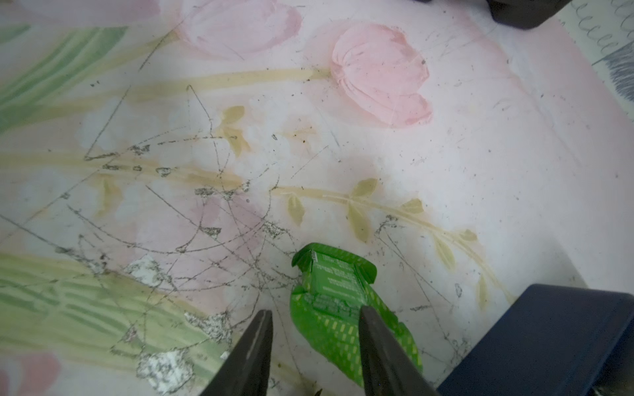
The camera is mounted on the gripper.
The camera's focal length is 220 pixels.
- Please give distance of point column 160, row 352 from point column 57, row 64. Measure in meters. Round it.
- Around 0.18 m, point to point.
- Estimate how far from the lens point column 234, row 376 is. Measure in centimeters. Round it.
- Roughly 6 cm.
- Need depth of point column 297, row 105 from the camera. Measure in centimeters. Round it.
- The depth is 18 cm.
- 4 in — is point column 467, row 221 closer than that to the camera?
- nope
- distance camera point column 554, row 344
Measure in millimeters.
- Close to 141 mm.
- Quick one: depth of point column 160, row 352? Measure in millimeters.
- Maybe 124 mm.
